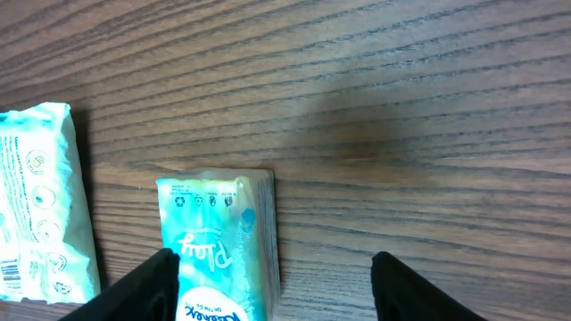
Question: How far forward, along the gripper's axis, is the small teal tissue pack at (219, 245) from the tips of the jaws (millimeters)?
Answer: 24 mm.

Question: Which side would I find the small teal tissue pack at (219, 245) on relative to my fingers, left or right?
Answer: Left.

